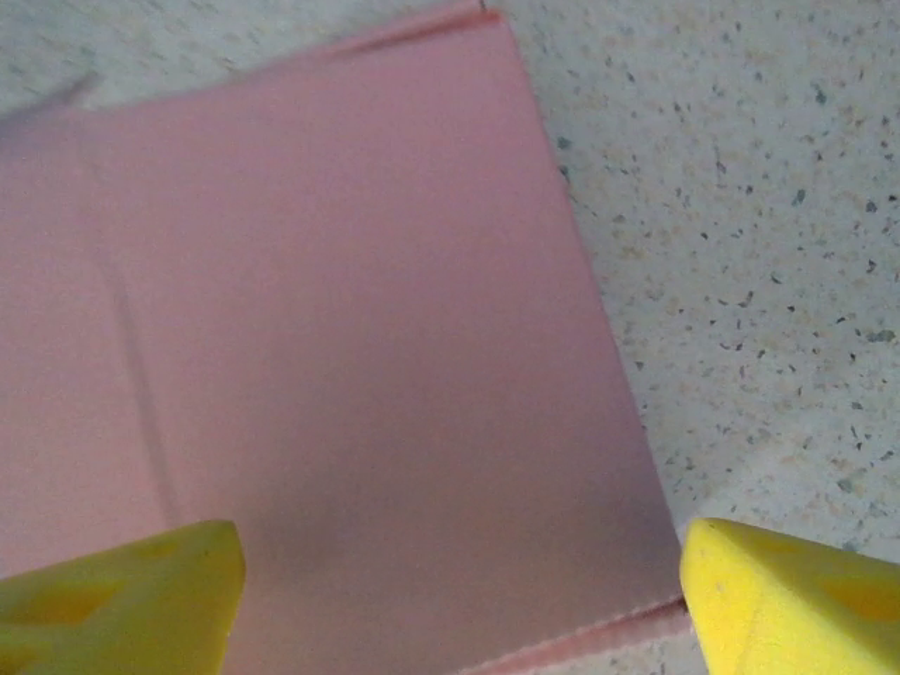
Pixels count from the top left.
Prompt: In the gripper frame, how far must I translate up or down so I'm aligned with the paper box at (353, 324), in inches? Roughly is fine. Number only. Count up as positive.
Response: 1

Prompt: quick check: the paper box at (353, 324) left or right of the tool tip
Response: left

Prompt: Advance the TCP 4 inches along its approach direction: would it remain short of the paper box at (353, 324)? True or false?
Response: false

